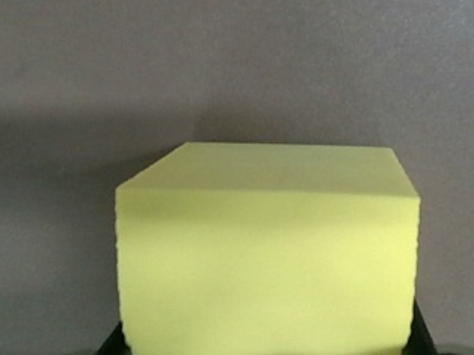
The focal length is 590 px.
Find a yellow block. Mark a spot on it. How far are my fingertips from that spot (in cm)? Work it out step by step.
Where the fingertips would meet: at (275, 311), depth ≈ 16.4 cm
Yellow block: at (266, 256), depth ≈ 11.6 cm
Ahead = object depth - fingertip depth = 11.6 - 16.4 = -4.8 cm
Right of the fingertips ≈ 0.1 cm
Down from the fingertips ≈ -2.9 cm
Total distance = √(ahead² + right² + down²) = √((-4.8)² + 0.1² + (-2.9)²) = 5.6 cm
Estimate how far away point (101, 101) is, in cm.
18.1
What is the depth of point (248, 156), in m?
0.157
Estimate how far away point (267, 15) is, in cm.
17.9
